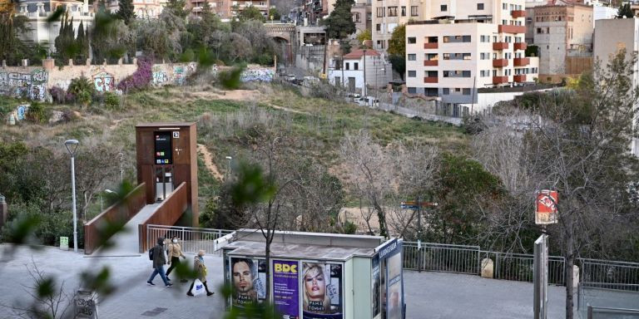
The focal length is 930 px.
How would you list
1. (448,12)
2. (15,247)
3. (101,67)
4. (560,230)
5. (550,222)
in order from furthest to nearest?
1. (448,12)
2. (101,67)
3. (560,230)
4. (550,222)
5. (15,247)

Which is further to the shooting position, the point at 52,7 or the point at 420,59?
the point at 420,59

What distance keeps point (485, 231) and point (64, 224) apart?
8935mm

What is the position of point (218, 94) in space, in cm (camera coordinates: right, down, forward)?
(-551, -356, 5041)

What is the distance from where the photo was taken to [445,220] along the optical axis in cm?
1916

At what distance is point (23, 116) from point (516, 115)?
22.1 metres

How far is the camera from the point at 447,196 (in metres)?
19.7

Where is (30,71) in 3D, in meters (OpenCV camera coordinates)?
(-13.97, -4.24, 44.72)

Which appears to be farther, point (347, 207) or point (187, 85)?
point (187, 85)

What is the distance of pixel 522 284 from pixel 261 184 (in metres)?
11.5

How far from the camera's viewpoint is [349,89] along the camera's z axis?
188 ft

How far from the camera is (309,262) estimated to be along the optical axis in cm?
1304

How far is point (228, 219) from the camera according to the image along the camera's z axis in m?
21.5

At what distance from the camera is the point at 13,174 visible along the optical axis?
24891 millimetres

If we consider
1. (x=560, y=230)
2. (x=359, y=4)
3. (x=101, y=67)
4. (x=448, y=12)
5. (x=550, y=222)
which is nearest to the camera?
(x=550, y=222)

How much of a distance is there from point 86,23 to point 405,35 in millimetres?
52174

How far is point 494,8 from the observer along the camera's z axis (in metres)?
56.2

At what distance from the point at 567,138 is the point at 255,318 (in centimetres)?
1715

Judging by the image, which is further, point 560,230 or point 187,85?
point 187,85

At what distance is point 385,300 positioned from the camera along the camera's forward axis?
44.1 feet

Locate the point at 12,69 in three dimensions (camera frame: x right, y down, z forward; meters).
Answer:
(-14.97, -4.40, 45.06)

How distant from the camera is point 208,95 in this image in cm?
4950

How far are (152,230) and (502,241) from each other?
7004 mm
